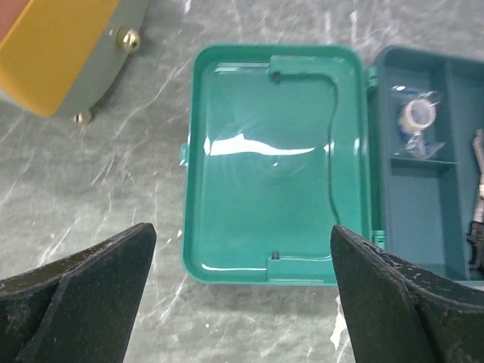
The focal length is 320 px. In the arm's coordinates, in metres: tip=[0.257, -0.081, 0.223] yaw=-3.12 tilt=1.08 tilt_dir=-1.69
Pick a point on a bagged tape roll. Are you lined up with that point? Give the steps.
Bagged tape roll: pixel (417, 115)
Going straight down, the gripper lands at: (218, 244)
Error right in the picture ≈ 0.176 m
Error up in the picture ≈ 0.118 m
Picture right, in the arm's axes = (cos(yaw), sin(yaw)) = (cos(-3.12), sin(-3.12)) = (-1.000, -0.022)
Picture up, in the arm's axes = (-sin(yaw), cos(yaw)) = (0.022, -1.000)
Move = error right * picture right + error up * picture up = 0.176 * (-1.000, -0.022) + 0.118 * (0.022, -1.000) = (-0.173, -0.122) m
New position = tip + move = (0.257, -0.081) + (-0.173, -0.122) = (0.084, -0.203) m
Distance to move = sqrt((-0.173)^2 + (-0.122)^2) = 0.212 m
Lined up (within 0.02 m)? 0.212 >= 0.02, so no
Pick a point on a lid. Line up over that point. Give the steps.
Lid: pixel (274, 153)
Going straight down, the gripper lands at: (218, 244)
Error right in the picture ≈ 0.049 m
Error up in the picture ≈ 0.084 m
Picture right, in the arm's axes = (cos(yaw), sin(yaw)) = (cos(-3.12), sin(-3.12)) = (-1.000, -0.022)
Picture up, in the arm's axes = (-sin(yaw), cos(yaw)) = (0.022, -1.000)
Move = error right * picture right + error up * picture up = 0.049 * (-1.000, -0.022) + 0.084 * (0.022, -1.000) = (-0.047, -0.085) m
New position = tip + move = (0.257, -0.081) + (-0.047, -0.085) = (0.210, -0.166) m
Distance to move = sqrt((-0.047)^2 + (-0.085)^2) = 0.097 m
Lined up before moving (within 0.02 m)? 0.097 >= 0.02, so no
